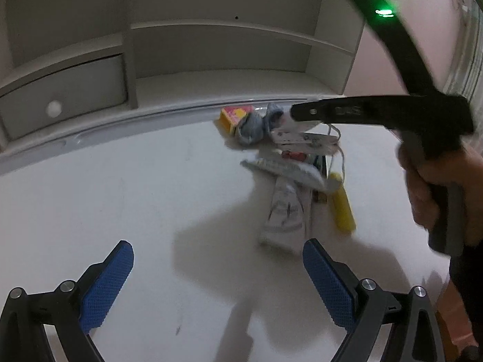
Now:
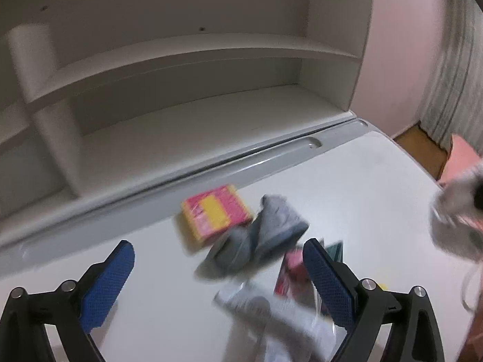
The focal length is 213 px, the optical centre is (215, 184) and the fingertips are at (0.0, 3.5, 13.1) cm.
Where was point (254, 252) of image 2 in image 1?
[269, 131]
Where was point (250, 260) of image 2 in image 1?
[266, 135]
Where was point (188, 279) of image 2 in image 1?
[221, 150]
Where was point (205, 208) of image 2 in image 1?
[236, 113]
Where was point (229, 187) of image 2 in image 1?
[253, 107]
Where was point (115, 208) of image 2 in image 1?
[168, 114]
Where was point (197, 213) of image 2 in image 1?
[231, 115]
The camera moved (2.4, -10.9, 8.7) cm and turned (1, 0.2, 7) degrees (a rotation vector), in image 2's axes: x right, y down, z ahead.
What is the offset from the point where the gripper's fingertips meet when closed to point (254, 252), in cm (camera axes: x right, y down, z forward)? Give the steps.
Match in image 1: (269, 131)
Lens distortion: small
Without the rotation = (269, 131) rotated by (-1, -0.2, -7) degrees = (261, 129)
Disparity in y = 129 − 252 = -123 px
Pixels from centre = 129 − 184 = -55 px
Depth = (focal length × move down − pixels from centre × move ahead) ÷ disparity = (213 × (-10.9) − (-55) × 8.7) ÷ (-123) = (-2321.7 − (-478.5)) ÷ (-123) = -1843.2 ÷ (-123) = 15.0 cm
Right of the camera ≈ 2.9 cm
Down from the camera ≈ 5.1 cm
From the fingertips = (right, down, depth) − fingertips = (2.9, 5.1, 15.0) − (0.0, 3.5, 13.1) = (2.9, 1.6, 1.9) cm
Would the fingertips close on that exact spot? no
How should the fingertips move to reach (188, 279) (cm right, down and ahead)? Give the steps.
Match in image 1: (221, 150)
Lens distortion: small
Without the rotation = (221, 150) rotated by (-1, -0.2, -7) degrees = (216, 153)
Disparity in y = 153 − 279 = -126 px
Pixels from centre = 153 − 184 = -31 px
Depth = (focal length × move down − pixels from centre × move ahead) ÷ disparity = (213 × (-10.9) − (-31) × 8.7) ÷ (-126) = (-2321.7 − (-269.7)) ÷ (-126) = -2052 ÷ (-126) = 16.3 cm
Right of the camera ≈ -2.2 cm
Down from the camera ≈ 7.9 cm
From the fingertips = (right, down, depth) − fingertips = (-2.2, 7.9, 16.3) − (0.0, 3.5, 13.1) = (-2.2, 4.4, 3.2) cm
Would the fingertips close on that exact spot? no
